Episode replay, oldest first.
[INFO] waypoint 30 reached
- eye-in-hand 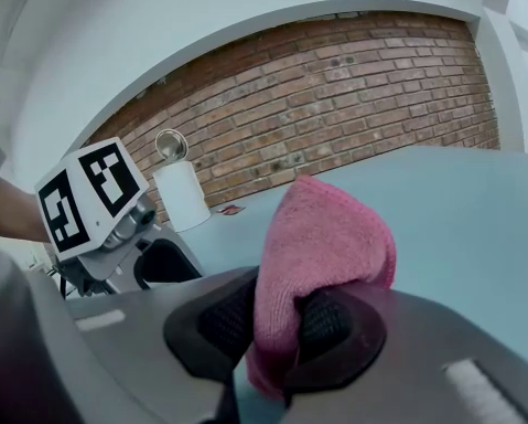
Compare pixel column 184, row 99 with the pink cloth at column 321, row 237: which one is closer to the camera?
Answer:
The pink cloth at column 321, row 237
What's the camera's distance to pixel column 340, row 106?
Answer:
546 millimeters
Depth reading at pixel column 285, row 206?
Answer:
106 millimeters
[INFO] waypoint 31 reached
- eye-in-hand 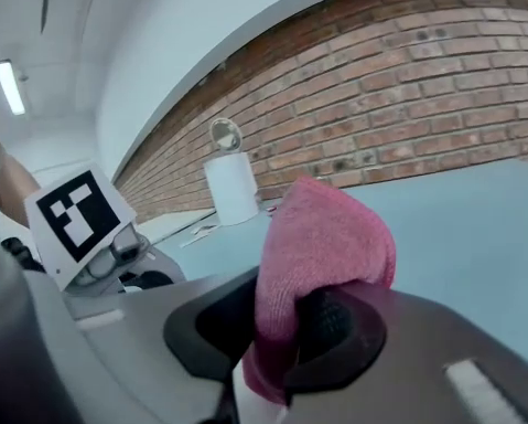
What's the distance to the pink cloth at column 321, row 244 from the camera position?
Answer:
86 millimeters
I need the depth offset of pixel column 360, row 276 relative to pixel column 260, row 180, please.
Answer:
-642 millimeters
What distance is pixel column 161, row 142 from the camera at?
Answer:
1093 millimeters
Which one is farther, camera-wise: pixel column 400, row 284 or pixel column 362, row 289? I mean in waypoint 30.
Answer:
Pixel column 400, row 284
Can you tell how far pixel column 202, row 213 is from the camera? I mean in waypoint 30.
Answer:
562 millimeters
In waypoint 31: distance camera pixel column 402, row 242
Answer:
202 millimeters
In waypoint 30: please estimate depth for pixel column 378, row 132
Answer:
555 millimeters
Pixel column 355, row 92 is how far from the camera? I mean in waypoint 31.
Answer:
391 millimeters
